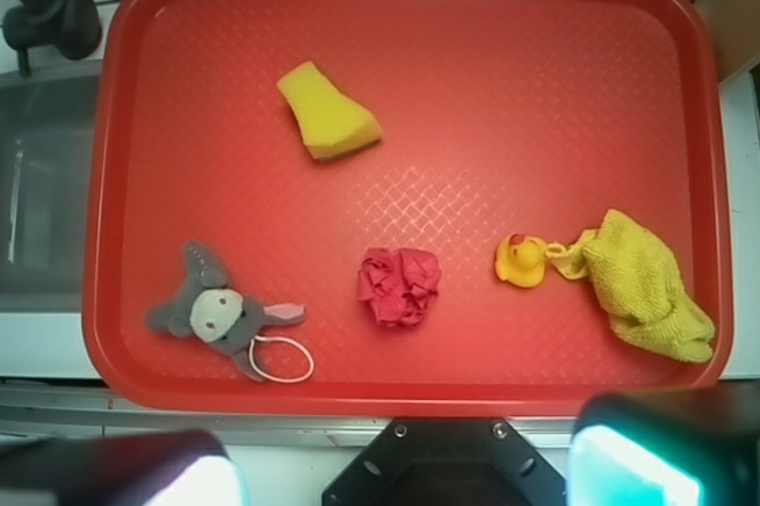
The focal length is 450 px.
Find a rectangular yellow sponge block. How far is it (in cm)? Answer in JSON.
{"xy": [327, 110], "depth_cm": 28.6}
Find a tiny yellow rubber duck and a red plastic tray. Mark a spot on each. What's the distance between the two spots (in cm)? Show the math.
Tiny yellow rubber duck: pixel (520, 259), depth ≈ 28.5 cm
Red plastic tray: pixel (406, 23), depth ≈ 30.6 cm
Offset across the image ≈ 18.3 cm
Depth offset = 30.6 - 28.5 = 2.1 cm
Straight-line distance = sqrt(offset across the image^2 + depth offset^2) = sqrt(18.3^2 + 2.1^2) = 18.4 cm
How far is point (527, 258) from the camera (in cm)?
28.4
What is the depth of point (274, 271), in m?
0.293
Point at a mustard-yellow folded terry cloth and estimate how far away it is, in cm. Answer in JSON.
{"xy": [645, 285], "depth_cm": 27.7}
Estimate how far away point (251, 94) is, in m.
0.300
